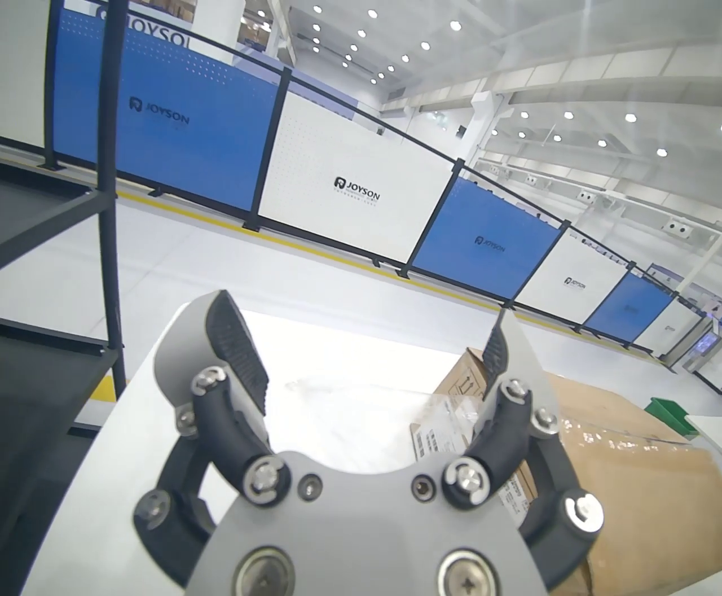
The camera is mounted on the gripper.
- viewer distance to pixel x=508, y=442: 0.2 feet
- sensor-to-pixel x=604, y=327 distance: 11.6 feet
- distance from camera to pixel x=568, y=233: 8.9 feet
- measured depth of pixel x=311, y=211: 7.5 feet
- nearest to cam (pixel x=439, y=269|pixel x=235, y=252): pixel x=235, y=252
